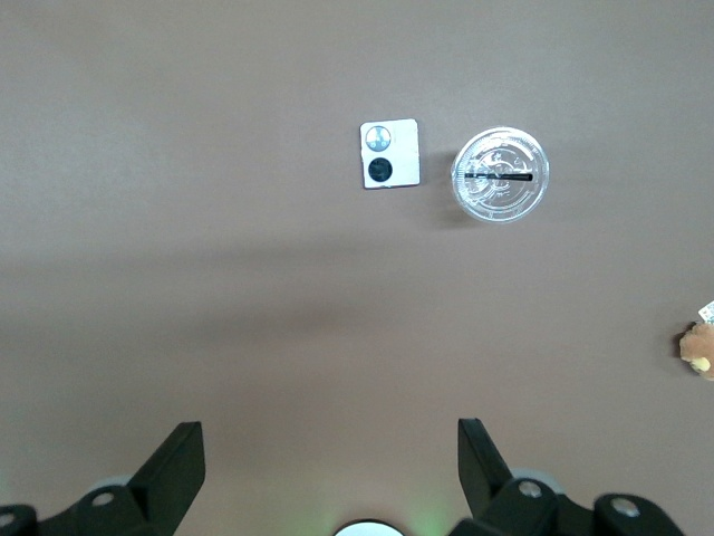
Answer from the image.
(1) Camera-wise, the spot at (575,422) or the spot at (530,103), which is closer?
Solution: the spot at (530,103)
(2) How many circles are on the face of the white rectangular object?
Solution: Two
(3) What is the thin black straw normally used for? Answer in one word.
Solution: Drinking
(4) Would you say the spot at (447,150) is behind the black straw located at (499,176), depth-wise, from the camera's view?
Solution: yes
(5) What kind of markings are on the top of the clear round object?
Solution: Raised, embossed markings
